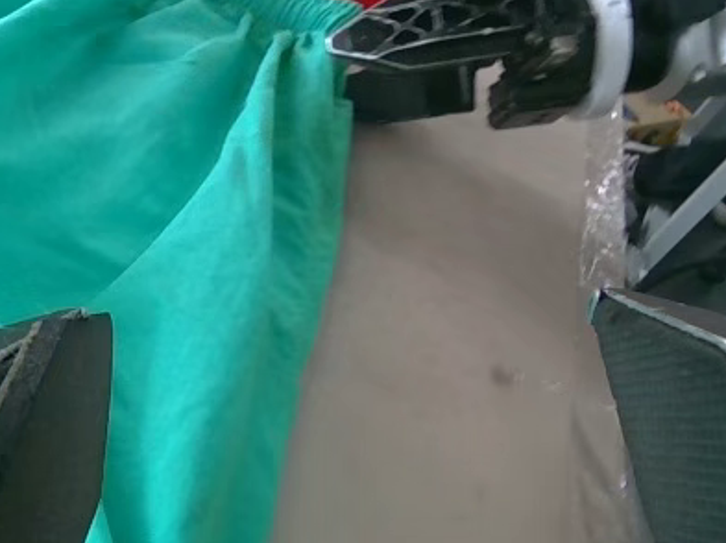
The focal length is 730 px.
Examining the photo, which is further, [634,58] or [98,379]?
[634,58]

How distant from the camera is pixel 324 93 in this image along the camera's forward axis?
11.14 inches

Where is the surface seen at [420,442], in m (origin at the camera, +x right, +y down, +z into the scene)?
(0.017, 0.053, 0.229)

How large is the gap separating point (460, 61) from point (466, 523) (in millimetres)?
157

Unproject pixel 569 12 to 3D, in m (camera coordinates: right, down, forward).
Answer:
(0.072, -0.091, 0.268)

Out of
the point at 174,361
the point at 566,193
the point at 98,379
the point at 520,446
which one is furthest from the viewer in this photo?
the point at 566,193

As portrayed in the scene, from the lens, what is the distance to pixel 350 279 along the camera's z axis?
266 millimetres

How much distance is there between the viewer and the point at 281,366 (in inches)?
8.48

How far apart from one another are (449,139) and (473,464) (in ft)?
0.577

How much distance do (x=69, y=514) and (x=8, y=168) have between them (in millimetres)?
163

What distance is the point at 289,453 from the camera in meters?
0.208

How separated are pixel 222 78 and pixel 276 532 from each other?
167 millimetres

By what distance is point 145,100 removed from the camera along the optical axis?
248 millimetres

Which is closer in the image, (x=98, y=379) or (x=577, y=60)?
(x=98, y=379)

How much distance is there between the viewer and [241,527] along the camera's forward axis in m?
0.176

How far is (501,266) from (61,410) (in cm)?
24.6

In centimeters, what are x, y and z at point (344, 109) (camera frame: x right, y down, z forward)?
(-0.8, -6.4, 29.1)

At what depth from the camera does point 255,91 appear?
0.255 meters

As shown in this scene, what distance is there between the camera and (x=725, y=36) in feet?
0.968

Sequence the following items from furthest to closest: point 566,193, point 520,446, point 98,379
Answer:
1. point 566,193
2. point 520,446
3. point 98,379

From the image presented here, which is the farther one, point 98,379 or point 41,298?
point 41,298

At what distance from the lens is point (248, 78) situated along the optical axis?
282 mm
